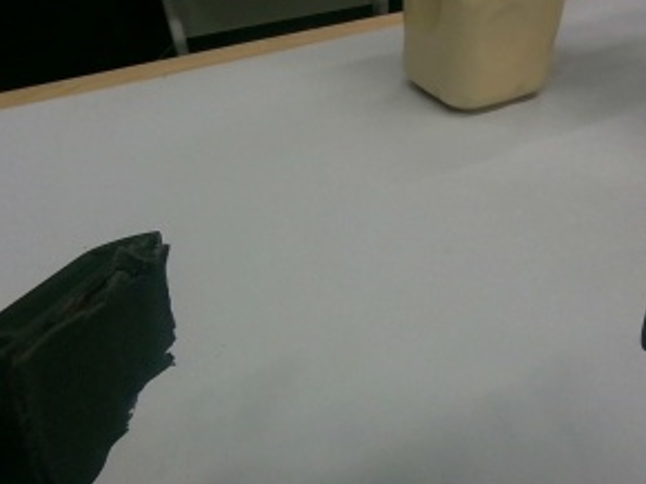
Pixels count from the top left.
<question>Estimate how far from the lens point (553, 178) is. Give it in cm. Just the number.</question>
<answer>25.3</answer>
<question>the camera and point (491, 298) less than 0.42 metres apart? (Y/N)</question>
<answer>Y</answer>
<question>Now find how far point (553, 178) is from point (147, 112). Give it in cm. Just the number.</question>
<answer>27.5</answer>
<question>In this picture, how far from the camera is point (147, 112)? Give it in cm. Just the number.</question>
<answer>35.2</answer>
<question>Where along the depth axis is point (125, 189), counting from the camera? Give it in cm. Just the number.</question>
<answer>27.8</answer>
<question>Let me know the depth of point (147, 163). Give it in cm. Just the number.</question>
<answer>29.9</answer>
